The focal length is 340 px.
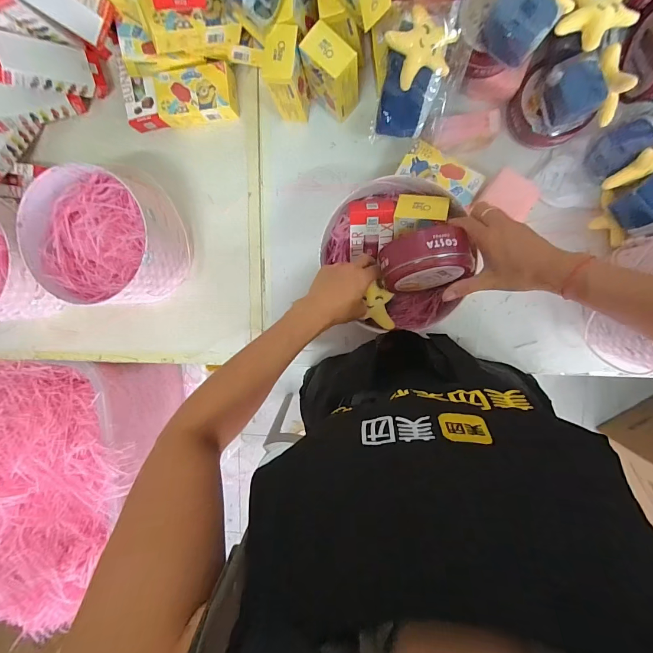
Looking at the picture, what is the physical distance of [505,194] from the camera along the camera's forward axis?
0.54 meters

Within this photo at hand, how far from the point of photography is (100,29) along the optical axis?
0.55m

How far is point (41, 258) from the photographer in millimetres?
589

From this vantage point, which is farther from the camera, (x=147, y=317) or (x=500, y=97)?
(x=147, y=317)

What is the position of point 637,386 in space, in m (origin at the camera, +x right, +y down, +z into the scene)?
(1.128, 0.218, 1.252)

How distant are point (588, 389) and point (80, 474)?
1694 mm

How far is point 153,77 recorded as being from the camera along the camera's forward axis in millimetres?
604

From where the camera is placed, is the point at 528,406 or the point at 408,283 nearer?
the point at 528,406

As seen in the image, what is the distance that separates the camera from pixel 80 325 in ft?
2.37

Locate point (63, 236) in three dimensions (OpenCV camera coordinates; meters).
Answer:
(-0.462, -0.158, 0.606)

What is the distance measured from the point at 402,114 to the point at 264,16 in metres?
0.23

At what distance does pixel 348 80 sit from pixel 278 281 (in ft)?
1.12

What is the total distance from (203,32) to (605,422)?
1.75 meters

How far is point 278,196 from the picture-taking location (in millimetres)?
642

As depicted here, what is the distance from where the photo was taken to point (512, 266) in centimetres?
38.4

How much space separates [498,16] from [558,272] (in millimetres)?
327

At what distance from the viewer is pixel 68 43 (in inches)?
24.28

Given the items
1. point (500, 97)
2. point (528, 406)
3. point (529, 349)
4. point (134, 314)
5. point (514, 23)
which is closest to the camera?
point (528, 406)

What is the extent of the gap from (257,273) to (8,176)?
20.52 inches

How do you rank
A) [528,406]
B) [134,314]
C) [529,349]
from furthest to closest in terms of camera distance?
[134,314], [529,349], [528,406]

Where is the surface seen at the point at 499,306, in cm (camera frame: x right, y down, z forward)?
(31.1, -3.6, 62.0)

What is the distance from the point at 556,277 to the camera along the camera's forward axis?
0.35 metres

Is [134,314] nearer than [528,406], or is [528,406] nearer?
[528,406]
